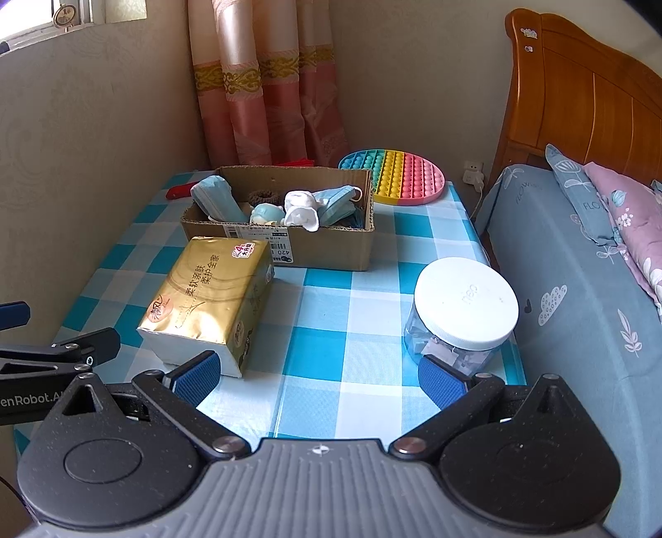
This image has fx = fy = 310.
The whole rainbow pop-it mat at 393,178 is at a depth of 0.510 meters.
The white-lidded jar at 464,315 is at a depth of 0.234 meters.
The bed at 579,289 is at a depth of 0.505 meters.
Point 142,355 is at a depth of 0.290 meters.
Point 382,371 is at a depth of 0.278 meters.
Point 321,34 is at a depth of 0.729 meters.
